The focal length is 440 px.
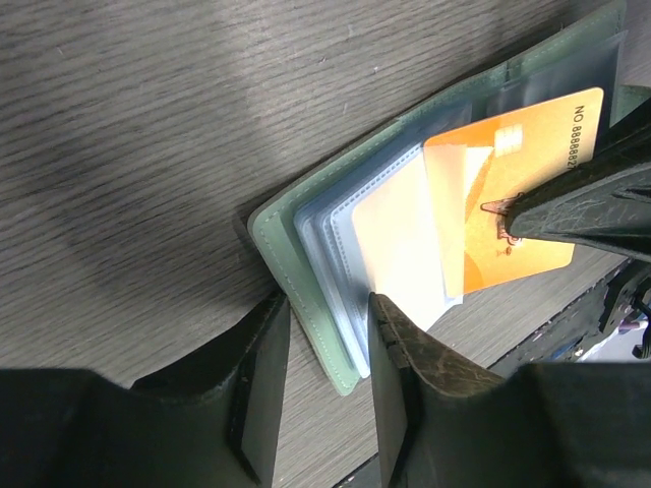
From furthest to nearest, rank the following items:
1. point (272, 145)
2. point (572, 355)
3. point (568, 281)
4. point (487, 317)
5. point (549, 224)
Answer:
point (572, 355)
point (568, 281)
point (487, 317)
point (549, 224)
point (272, 145)

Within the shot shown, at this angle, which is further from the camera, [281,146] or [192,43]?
[281,146]

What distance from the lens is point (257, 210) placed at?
0.125 metres

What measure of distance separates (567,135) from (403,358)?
0.099 m

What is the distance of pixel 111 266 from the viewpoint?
0.112 m

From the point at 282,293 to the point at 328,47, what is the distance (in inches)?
2.90

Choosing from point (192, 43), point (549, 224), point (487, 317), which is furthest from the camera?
point (487, 317)

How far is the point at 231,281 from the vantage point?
5.34 inches

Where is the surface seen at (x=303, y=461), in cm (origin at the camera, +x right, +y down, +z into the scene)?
(-1.1, 10.9, 22.0)

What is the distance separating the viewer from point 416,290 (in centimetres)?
17.3

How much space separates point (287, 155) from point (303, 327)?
2.50 inches

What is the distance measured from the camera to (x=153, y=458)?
0.046 m

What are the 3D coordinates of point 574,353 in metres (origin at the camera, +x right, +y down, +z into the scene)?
(0.221, 0.097, 0.383)

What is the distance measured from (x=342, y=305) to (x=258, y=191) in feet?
0.171

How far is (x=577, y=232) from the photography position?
157 mm

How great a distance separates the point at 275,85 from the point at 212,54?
0.70 inches

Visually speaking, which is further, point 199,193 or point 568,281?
point 568,281

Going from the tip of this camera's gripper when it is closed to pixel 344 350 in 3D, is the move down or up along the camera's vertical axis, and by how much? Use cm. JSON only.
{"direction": "down", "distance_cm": 2.3}

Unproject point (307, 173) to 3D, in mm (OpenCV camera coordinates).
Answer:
(-5, -21, 130)

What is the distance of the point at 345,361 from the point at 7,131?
0.133 metres

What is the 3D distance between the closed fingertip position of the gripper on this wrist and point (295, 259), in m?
0.021

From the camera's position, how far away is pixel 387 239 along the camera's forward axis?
14.8 cm

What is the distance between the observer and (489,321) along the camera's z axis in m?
0.260

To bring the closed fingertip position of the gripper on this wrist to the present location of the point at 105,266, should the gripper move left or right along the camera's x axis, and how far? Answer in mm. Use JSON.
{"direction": "left", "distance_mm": 55}

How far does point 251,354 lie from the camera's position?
0.089 meters

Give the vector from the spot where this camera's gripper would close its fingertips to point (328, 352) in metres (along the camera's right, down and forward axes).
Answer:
(0.001, 0.022, 0.017)

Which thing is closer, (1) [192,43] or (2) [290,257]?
(1) [192,43]
